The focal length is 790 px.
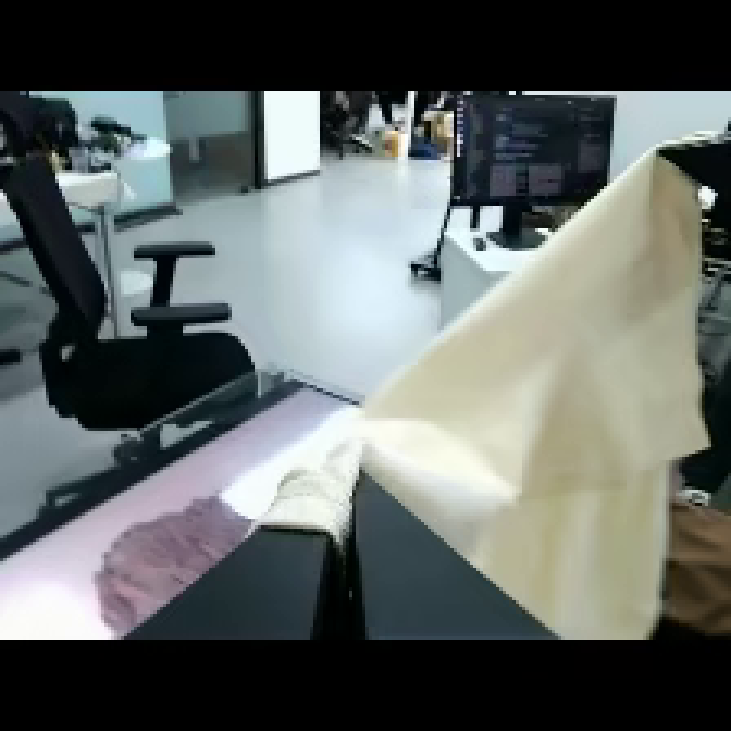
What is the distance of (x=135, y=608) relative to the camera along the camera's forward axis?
983 mm

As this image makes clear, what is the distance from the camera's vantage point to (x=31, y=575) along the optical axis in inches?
40.73

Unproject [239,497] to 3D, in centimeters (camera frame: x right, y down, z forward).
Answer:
(-15.5, 18.5, 120.8)

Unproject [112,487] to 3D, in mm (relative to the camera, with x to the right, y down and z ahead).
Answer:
(-355, 172, 1223)

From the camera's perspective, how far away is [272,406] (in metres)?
1.476

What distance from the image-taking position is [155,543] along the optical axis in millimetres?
1097

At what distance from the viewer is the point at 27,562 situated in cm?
105.8

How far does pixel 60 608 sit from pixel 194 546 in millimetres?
194

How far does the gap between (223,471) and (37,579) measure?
33.6 cm

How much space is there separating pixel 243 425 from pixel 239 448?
0.281 feet

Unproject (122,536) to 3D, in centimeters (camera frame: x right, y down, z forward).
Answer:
(-30.7, 22.5, 110.6)

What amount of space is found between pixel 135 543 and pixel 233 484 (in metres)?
0.198

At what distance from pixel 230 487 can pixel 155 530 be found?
14.5 cm

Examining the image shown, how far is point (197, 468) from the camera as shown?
127.6 centimetres

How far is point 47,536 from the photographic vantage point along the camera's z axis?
3.645ft

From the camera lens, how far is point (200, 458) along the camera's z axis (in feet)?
4.273

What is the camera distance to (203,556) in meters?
1.078

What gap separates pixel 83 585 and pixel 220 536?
196mm
